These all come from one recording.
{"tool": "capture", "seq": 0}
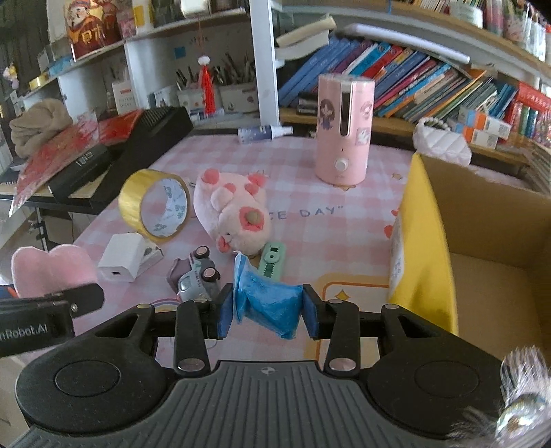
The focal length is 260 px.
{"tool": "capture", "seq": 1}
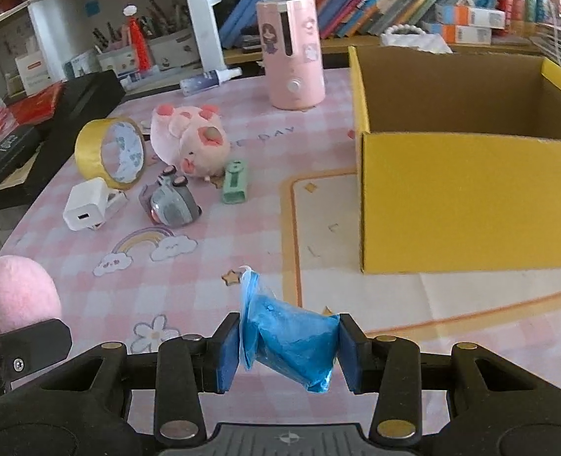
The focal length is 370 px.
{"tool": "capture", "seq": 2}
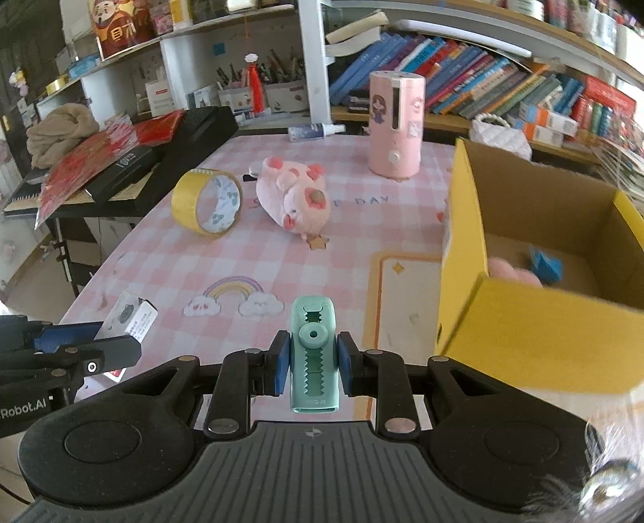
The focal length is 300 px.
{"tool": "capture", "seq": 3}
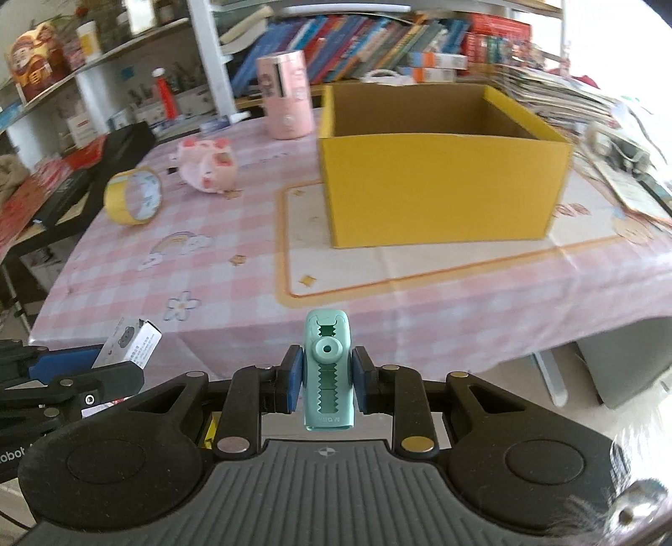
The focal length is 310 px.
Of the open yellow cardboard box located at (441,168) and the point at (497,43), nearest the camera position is the open yellow cardboard box located at (441,168).
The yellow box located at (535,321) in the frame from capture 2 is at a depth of 0.144 m.
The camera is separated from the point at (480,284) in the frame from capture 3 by 0.266 m.
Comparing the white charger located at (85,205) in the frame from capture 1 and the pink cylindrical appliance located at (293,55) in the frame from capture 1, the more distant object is the pink cylindrical appliance.
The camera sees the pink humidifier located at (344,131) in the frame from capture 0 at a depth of 0.325 m.
